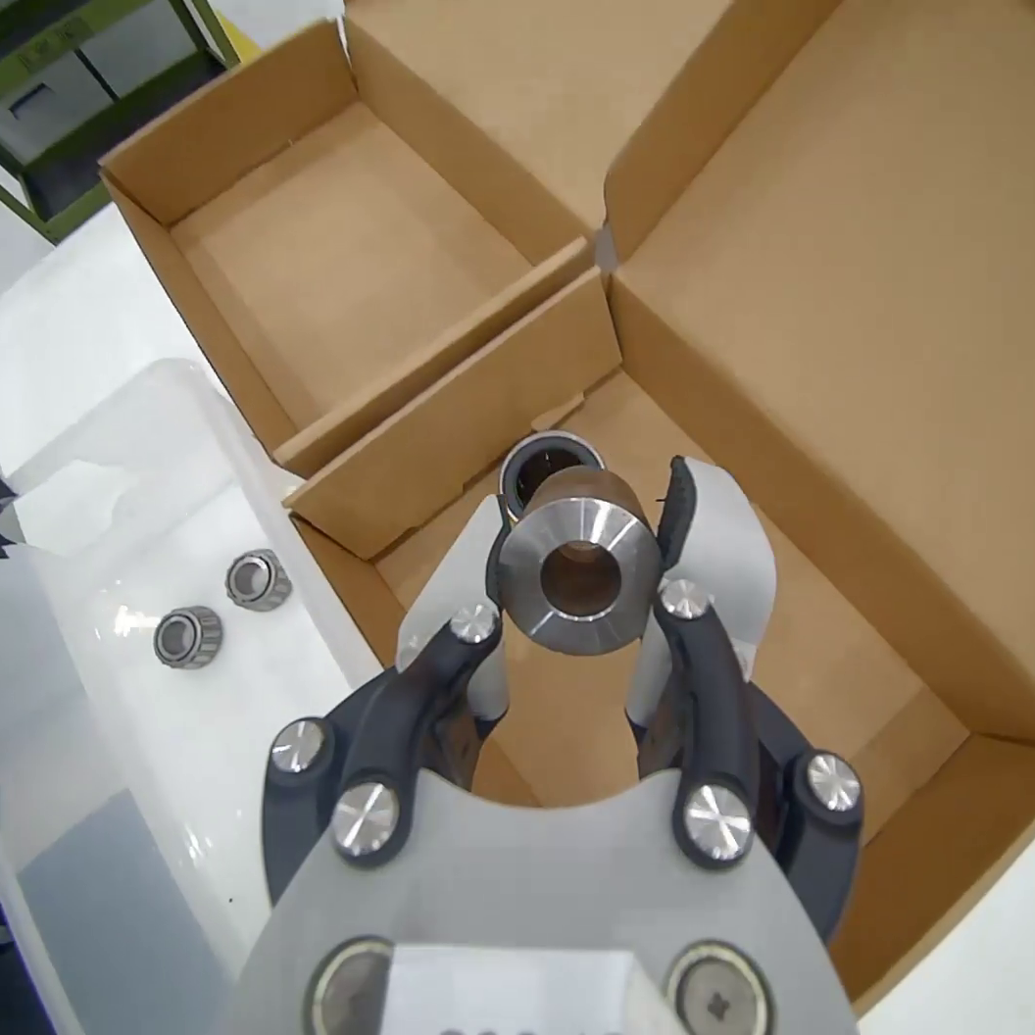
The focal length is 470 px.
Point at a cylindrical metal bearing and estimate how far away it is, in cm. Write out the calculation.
Position in the image: (188, 637)
Endpoints: (153, 637), (222, 637)
Size in the image = 222 - 153 = 69 px
Real size ≈ 4.0 cm
Depth = focal length * real size / size in the image = 470 * 4.0 / 69 = 27.2 cm
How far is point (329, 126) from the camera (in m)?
0.380
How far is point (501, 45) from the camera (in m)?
0.286
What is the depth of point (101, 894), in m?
0.255
